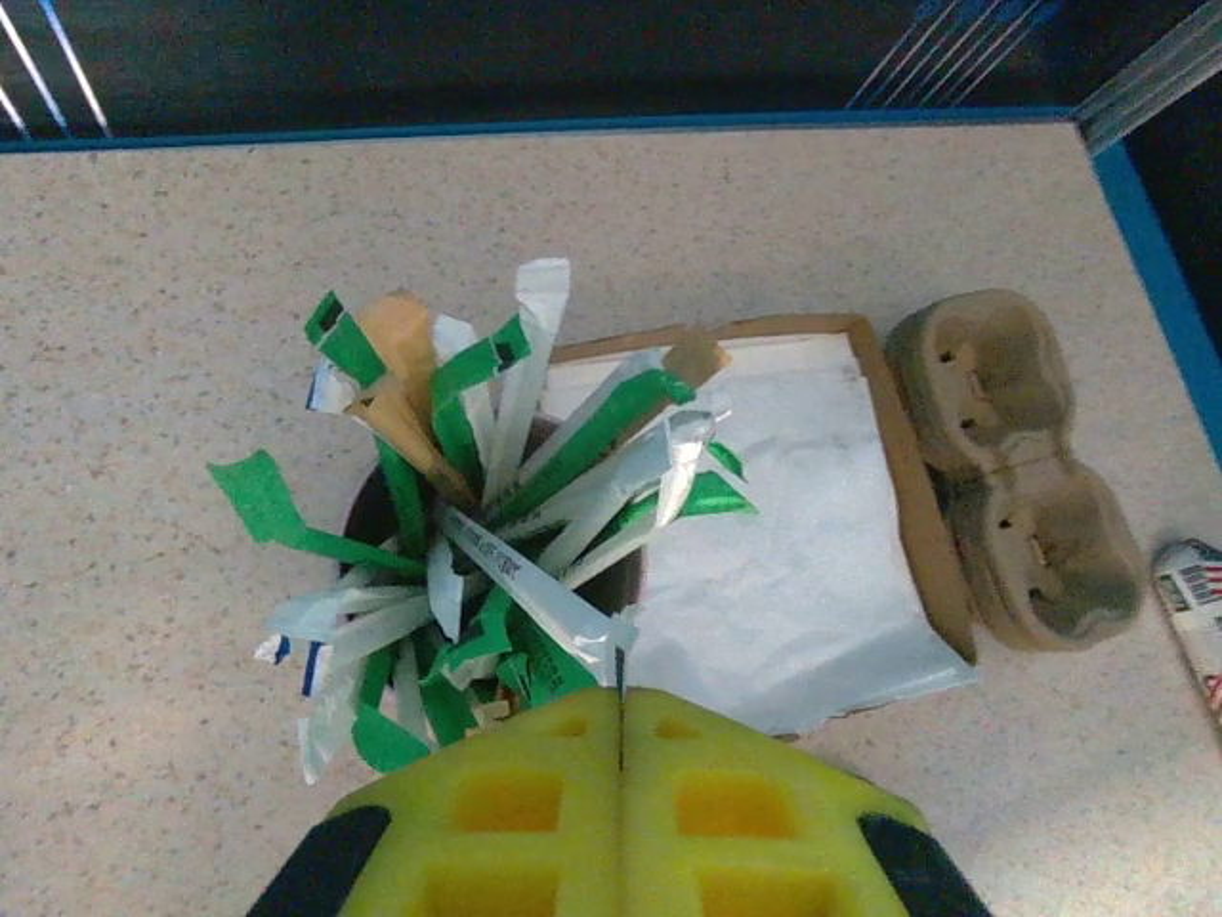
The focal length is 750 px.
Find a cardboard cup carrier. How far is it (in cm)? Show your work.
Pixel: (1012, 469)
Edges: (947, 299), (1084, 647)
Apparent size = sqrt((1084 - 947)^2 + (647 - 299)^2) = 374 px
Actual size ≈ 21.1 cm
Distance = focal length * actual size / apparent size = 750 * 21.1 / 374 = 42.3 cm
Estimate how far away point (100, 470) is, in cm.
35.0
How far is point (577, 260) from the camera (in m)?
0.46
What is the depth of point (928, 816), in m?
0.43
